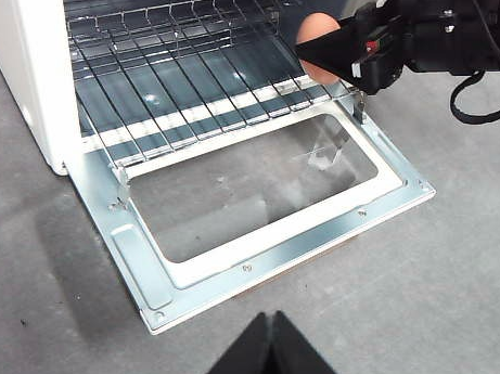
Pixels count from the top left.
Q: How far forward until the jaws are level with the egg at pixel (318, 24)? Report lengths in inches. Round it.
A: 13in
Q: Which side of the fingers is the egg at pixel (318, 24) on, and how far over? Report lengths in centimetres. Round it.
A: right by 4cm
